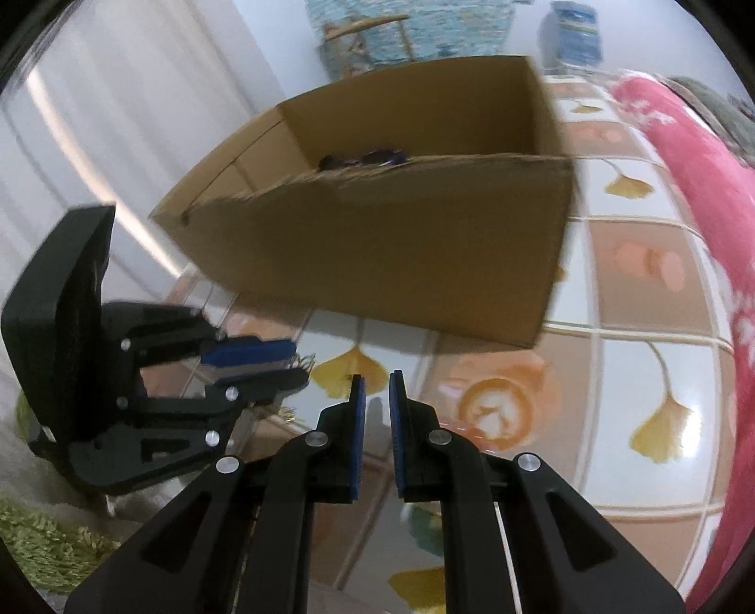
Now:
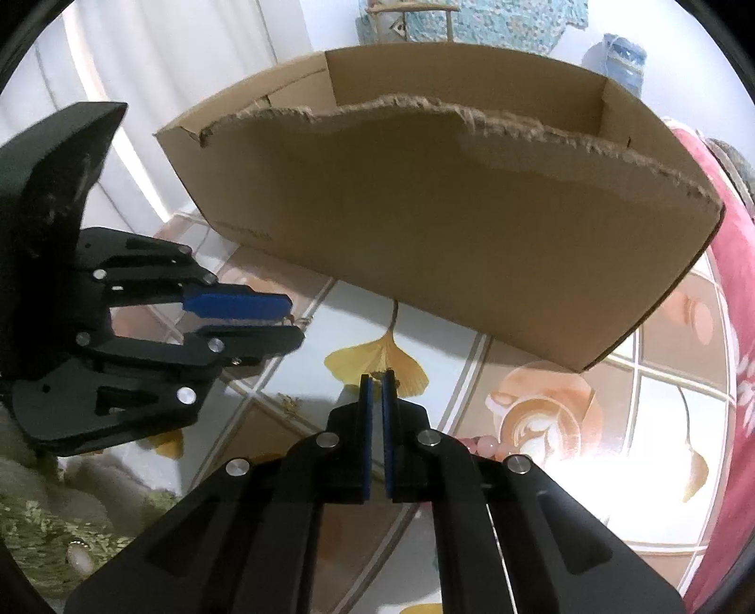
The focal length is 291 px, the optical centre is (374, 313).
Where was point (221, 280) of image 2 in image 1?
[228, 330]
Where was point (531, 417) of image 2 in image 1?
[483, 395]
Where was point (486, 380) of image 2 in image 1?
[441, 369]
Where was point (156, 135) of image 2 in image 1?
[150, 217]
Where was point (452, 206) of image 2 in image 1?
[355, 240]
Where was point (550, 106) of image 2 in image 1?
[482, 101]
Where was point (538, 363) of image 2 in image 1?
[487, 347]
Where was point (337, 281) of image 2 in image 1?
[314, 310]
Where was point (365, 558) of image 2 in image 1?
[354, 531]
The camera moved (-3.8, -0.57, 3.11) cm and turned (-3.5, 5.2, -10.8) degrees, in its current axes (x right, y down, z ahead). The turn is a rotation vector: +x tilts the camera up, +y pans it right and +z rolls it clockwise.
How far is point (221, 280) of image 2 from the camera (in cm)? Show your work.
In image 1: (228, 330)
Lens distortion: too large to triangulate
Depth by eye ~ 19.2 cm
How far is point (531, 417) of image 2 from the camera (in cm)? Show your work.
In image 1: (483, 395)
Lens distortion: too large to triangulate
Depth by eye ~ 11.7 cm
